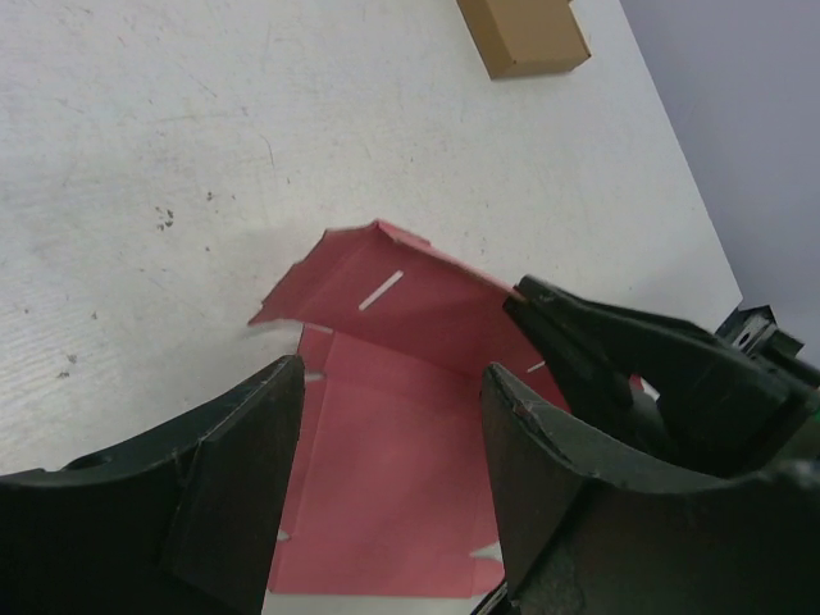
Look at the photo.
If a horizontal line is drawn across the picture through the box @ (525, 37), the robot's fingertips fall below it.
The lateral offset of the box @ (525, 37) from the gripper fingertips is 0.10 meters right.
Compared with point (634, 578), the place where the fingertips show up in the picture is higher.
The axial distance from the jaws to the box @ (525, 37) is 0.37 meters.
